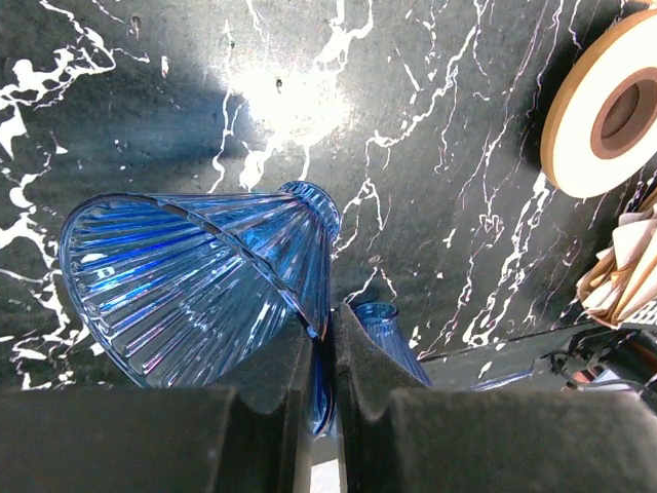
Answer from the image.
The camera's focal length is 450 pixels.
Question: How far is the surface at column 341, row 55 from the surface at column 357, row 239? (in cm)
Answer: 11.4 cm or so.

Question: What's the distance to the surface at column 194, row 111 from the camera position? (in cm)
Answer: Its depth is about 20.1 cm.

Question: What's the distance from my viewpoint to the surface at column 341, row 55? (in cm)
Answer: Close to 21.4 cm.

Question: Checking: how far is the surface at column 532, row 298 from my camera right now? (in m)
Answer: The surface at column 532, row 298 sits about 0.421 m away.

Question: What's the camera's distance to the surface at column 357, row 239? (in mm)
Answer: Somewhere near 286 mm.

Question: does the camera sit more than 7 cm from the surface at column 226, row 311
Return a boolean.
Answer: True

